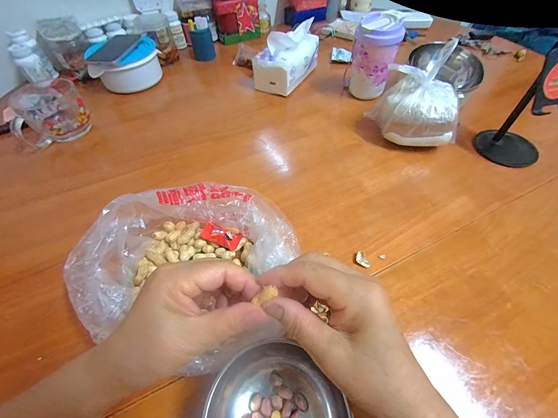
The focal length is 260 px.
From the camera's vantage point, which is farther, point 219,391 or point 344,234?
point 344,234

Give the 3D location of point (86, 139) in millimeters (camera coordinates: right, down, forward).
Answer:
(-404, -147, 541)

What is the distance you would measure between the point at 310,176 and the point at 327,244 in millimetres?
133

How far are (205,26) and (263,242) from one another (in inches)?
27.15

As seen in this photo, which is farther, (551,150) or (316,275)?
(551,150)

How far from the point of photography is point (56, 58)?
68.5 cm

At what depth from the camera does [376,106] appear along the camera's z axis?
467 mm

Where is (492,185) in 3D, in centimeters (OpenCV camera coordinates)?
(34.2, -3.8, 41.2)

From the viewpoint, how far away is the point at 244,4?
30.20 inches

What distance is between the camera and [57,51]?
673 millimetres

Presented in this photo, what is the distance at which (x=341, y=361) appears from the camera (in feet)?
0.54

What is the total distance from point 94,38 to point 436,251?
38.74 inches

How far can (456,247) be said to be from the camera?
0.35m

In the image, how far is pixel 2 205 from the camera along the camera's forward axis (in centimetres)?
42.6

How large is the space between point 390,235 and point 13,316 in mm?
492

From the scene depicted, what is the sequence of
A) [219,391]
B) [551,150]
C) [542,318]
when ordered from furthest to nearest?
[551,150]
[542,318]
[219,391]

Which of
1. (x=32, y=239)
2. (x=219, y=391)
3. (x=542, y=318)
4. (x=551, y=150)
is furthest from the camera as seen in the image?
(x=551, y=150)

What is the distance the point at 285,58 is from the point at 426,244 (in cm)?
47.7

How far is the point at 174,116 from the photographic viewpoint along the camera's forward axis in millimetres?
582

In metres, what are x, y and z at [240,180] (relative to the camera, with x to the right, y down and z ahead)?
(-0.066, -0.049, 0.439)

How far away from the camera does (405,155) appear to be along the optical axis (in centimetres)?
46.2

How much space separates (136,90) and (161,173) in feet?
1.11

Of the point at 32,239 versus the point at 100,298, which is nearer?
the point at 100,298
